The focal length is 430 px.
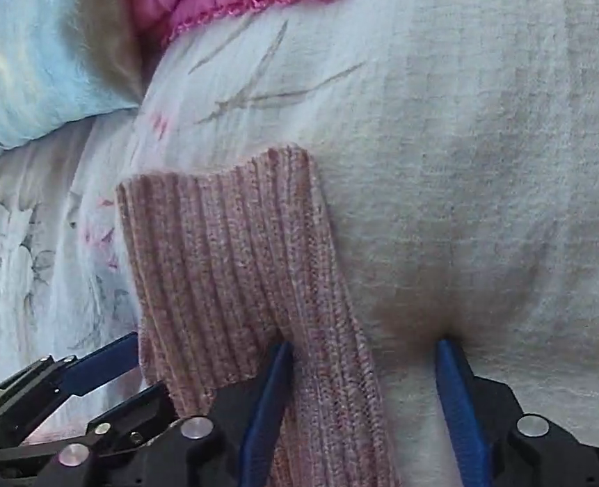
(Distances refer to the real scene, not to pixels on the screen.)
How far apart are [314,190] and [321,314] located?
1.29 inches

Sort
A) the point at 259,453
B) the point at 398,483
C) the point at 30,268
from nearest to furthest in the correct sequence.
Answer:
the point at 259,453 < the point at 398,483 < the point at 30,268

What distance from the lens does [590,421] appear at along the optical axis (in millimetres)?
76

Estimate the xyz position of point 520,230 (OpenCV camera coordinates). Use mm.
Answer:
(51, -3, 89)

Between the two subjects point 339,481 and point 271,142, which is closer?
point 339,481

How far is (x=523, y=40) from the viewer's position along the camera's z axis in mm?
92

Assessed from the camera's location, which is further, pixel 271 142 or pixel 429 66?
pixel 271 142

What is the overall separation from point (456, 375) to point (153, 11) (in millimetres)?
238

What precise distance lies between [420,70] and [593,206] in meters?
0.059

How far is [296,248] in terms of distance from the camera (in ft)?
0.370

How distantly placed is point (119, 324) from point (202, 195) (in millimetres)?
124

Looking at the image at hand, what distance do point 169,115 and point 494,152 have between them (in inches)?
5.58

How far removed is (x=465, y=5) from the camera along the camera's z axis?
0.103 m

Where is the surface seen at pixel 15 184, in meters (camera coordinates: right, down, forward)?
(-0.275, -0.054, 0.341)

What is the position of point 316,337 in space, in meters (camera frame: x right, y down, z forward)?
(0.004, 0.025, 0.111)

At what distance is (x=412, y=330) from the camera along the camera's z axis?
0.103m

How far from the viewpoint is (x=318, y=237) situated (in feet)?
0.368

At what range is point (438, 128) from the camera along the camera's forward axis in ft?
0.334

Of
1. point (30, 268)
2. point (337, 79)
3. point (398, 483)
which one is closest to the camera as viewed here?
point (398, 483)

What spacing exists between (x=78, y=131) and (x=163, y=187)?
23.5 centimetres

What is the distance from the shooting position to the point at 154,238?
115 millimetres

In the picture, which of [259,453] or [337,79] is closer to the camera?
[259,453]

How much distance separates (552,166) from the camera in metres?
0.086
